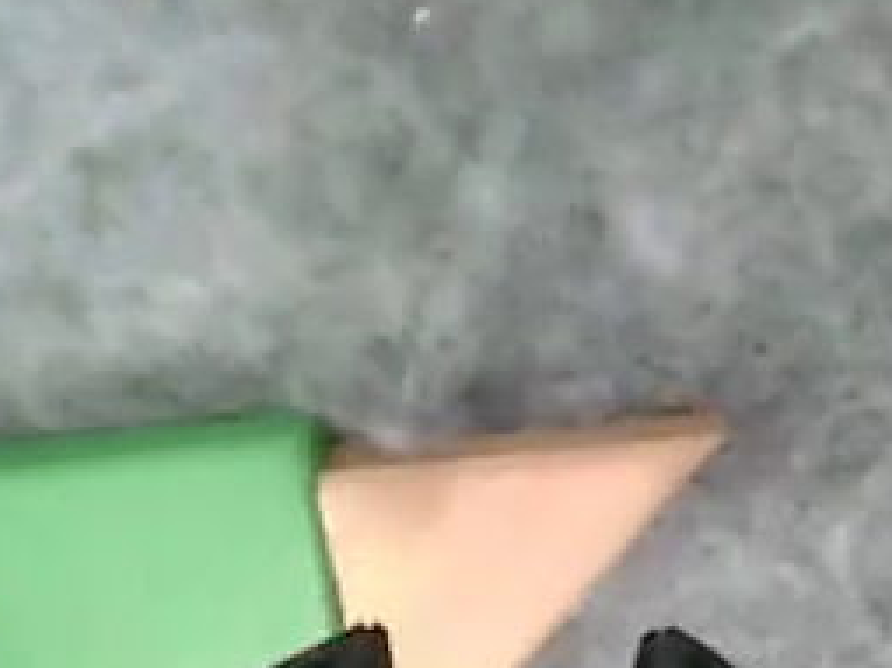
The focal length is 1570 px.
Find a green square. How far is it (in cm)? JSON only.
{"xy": [127, 603], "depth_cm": 14.0}
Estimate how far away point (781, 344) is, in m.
0.134
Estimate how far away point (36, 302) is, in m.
0.139
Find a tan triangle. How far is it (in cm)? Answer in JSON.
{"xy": [512, 526], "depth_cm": 13.5}
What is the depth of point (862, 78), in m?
0.126
